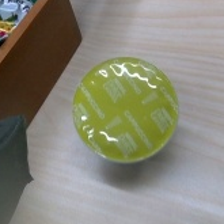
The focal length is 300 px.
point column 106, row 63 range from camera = 15 centimetres
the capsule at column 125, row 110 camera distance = 15 centimetres
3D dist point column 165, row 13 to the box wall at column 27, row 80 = 12 centimetres
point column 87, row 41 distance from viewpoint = 23 centimetres
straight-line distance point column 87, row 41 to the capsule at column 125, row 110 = 10 centimetres
